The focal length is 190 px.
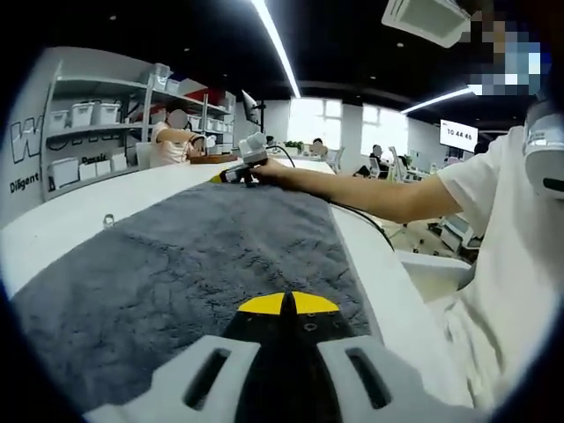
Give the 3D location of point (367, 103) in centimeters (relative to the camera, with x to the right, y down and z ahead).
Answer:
(260.2, -339.7, 475.5)

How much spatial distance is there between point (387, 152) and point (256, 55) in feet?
14.943

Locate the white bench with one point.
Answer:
(62, 220)

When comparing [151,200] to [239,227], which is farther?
[151,200]

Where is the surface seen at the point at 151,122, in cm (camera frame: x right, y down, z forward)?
(-211.8, -138.9, 211.8)

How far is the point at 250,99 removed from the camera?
1882 mm

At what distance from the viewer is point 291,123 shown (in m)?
5.340

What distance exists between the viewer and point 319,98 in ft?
16.629

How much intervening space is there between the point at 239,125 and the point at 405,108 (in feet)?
17.162

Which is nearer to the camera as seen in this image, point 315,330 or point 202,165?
point 315,330

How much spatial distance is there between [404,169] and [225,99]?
4.784 meters

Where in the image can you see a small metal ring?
(108, 219)

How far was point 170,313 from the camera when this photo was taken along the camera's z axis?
0.090m

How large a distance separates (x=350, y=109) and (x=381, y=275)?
6.051m

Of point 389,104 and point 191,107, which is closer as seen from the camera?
point 191,107

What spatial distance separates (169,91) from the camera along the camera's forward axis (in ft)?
6.869

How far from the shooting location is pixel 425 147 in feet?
15.041

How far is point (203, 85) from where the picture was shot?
367.1 cm

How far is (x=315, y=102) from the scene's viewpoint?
507.7 centimetres
